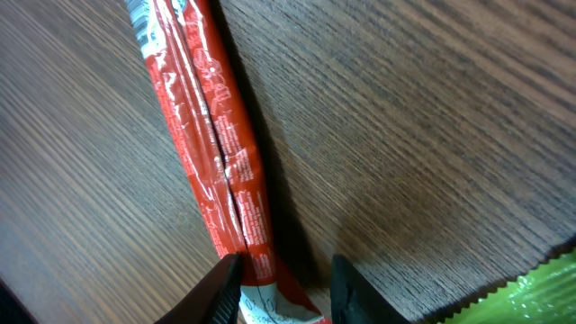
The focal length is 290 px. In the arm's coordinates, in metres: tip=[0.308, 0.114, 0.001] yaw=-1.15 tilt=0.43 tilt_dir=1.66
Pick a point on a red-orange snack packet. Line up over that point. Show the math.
Red-orange snack packet: pixel (184, 55)
Going straight down, the gripper lands at: (299, 247)
Offset right in the image ≈ -0.034 m
Offset up in the image ≈ 0.066 m
Image right, in the arm's axes = (cos(yaw), sin(yaw)) = (cos(-1.15), sin(-1.15)) = (0.408, -0.913)
Image up, in the arm's axes = (-sin(yaw), cos(yaw)) = (0.913, 0.408)
Move = offset right × image right + offset up × image up = -0.034 × (0.408, -0.913) + 0.066 × (0.913, 0.408) = (0.046, 0.058) m
Goal = tip + move = (0.308, 0.114) + (0.046, 0.058) = (0.354, 0.172) m
Length of the move = √(0.046² + 0.058²) = 0.074 m
Lined up before the move (within 0.02 m)? 0.074 ≥ 0.02, so no
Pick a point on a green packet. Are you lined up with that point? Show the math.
Green packet: pixel (535, 301)
Going straight down, the gripper lands at: (299, 247)
Offset right in the image ≈ 0.067 m
Offset up in the image ≈ 0.005 m (measured in the arm's xy plane; from this camera angle, the point appears below the landing spot)
Image right, in the arm's axes = (cos(yaw), sin(yaw)) = (cos(-1.15), sin(-1.15)) = (0.408, -0.913)
Image up, in the arm's axes = (-sin(yaw), cos(yaw)) = (0.913, 0.408)
Move = offset right × image right + offset up × image up = 0.067 × (0.408, -0.913) + 0.005 × (0.913, 0.408) = (0.032, -0.059) m
Goal = tip + move = (0.308, 0.114) + (0.032, -0.059) = (0.340, 0.055) m
Length of the move = √(0.032² + (-0.059)²) = 0.067 m
Lined up (within 0.02 m)? 0.067 ≥ 0.02, so no
